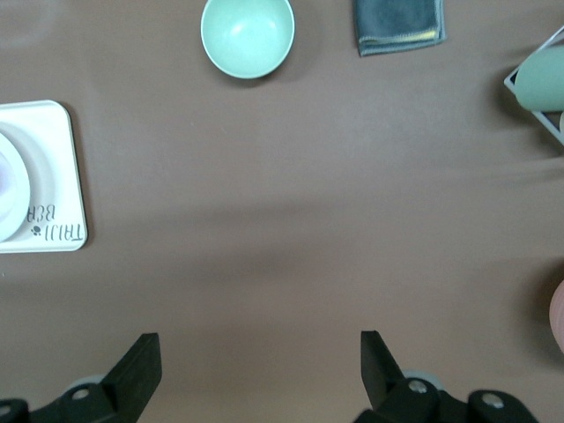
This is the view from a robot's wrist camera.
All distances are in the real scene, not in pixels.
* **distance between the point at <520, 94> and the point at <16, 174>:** 813 millimetres
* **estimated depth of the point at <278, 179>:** 558 millimetres
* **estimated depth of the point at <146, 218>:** 599 millimetres
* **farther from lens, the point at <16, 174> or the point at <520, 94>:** the point at <16, 174>
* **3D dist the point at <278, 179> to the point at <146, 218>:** 246 millimetres
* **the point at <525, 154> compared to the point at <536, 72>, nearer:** the point at <536, 72>
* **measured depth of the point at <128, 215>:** 603 millimetres
